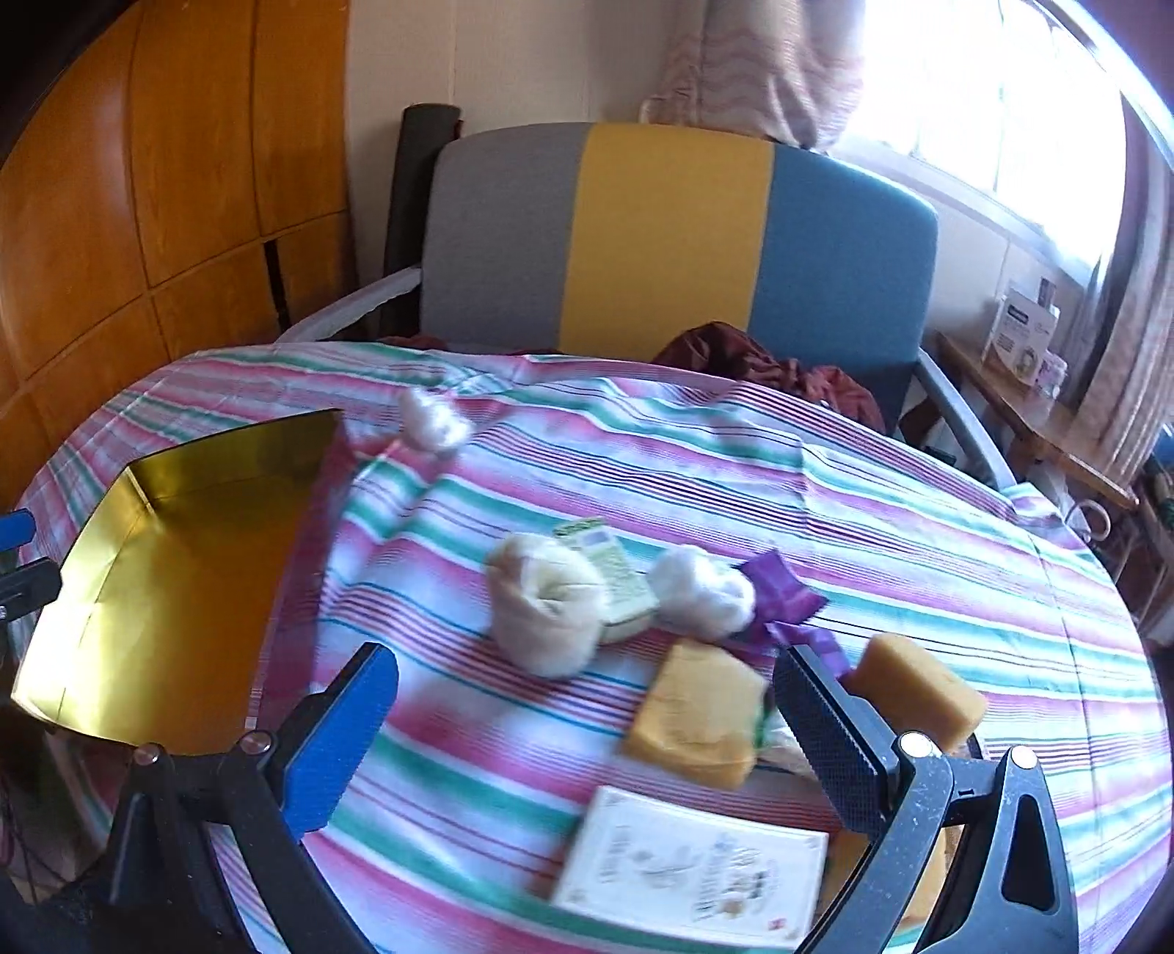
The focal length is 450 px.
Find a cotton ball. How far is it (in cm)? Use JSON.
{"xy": [706, 601], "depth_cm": 23.1}
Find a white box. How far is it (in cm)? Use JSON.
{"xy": [654, 866], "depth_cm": 12.1}
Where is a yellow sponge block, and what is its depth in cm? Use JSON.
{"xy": [695, 723], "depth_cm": 18.1}
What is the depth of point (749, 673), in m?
0.205
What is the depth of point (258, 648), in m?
0.215
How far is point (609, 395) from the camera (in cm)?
40.7
